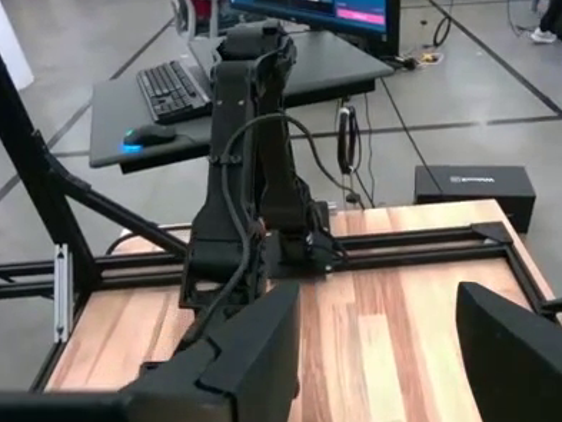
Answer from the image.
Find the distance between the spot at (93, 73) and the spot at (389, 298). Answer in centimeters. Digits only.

423.0

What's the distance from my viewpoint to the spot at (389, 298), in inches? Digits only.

29.0

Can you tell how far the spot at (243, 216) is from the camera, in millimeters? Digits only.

468

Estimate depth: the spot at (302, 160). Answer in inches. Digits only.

110.4

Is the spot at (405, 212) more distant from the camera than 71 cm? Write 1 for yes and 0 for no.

1

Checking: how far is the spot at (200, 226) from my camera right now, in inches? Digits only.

18.6

